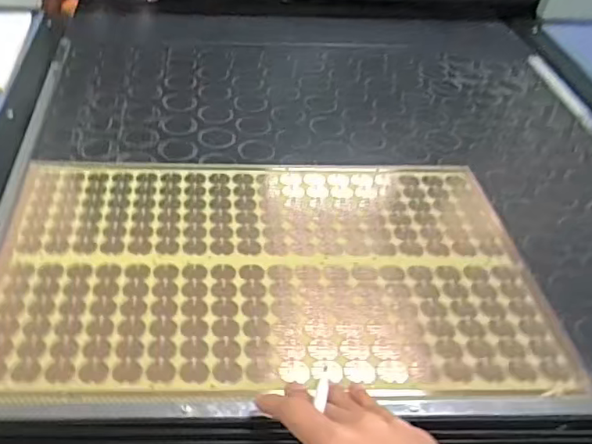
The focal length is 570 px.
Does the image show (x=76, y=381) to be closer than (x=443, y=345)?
Yes

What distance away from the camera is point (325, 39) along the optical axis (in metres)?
0.921

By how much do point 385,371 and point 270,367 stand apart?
8.8 cm

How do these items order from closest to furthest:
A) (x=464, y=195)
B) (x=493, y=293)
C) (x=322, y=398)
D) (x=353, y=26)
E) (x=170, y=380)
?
(x=322, y=398)
(x=170, y=380)
(x=493, y=293)
(x=464, y=195)
(x=353, y=26)

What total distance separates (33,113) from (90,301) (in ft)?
1.051

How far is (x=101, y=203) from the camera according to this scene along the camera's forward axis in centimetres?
56.1

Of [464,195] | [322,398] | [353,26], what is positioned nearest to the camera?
[322,398]

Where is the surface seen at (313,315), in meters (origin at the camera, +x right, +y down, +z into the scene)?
(0.013, 0.080, 0.482)

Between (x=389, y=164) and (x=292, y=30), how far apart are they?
0.366 m

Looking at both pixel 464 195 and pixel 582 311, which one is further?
pixel 464 195

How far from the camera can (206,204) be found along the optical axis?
0.581m

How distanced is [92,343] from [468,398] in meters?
0.291

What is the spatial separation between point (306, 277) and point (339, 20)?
24.05 inches

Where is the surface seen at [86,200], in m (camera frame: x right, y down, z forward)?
(-0.213, -0.021, 0.563)

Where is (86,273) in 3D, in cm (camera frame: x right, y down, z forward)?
(-18.5, 4.5, 48.2)

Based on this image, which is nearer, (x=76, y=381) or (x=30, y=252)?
(x=76, y=381)

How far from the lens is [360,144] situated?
699 mm

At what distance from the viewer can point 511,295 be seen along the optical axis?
525 millimetres

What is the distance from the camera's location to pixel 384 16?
1.027 meters

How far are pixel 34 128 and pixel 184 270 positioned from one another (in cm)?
29.1

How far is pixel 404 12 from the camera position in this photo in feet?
3.388

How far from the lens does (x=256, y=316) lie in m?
0.473

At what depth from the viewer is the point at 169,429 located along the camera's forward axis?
377 mm
